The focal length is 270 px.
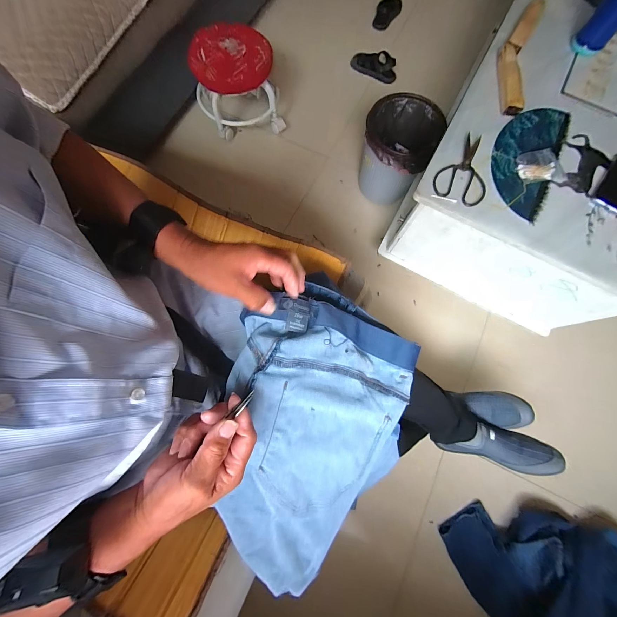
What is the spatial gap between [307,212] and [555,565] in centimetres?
134.0

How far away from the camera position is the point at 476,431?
67.4 cm

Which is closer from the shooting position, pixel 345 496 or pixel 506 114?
pixel 345 496

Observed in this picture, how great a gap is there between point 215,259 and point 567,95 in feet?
3.372

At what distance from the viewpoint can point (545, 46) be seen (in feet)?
2.744

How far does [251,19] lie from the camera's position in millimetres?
1216

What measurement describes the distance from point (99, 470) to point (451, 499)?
3.265 feet

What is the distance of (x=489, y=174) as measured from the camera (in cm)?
62.0

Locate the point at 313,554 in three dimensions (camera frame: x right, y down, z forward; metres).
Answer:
(0.008, 0.369, 0.398)

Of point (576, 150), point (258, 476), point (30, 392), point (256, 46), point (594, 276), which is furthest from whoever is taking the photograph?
point (256, 46)

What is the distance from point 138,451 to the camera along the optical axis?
278 millimetres

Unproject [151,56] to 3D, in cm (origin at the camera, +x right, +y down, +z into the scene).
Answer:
(-60.6, -97.6, 102.7)

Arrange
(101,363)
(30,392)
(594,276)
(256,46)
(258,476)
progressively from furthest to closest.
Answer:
(256,46), (594,276), (258,476), (101,363), (30,392)

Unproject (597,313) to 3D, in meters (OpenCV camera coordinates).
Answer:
(0.748, 0.012, 0.687)

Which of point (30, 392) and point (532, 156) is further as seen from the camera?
point (532, 156)

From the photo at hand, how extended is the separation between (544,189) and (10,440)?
0.953m

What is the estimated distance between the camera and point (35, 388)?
0.618 feet

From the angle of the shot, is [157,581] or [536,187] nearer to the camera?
[157,581]

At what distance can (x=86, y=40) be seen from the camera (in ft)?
2.243

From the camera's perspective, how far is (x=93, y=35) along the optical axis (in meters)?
0.688

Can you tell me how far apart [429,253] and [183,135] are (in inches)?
45.43

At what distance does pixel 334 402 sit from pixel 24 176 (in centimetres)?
38.4

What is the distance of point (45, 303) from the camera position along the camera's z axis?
0.643 feet
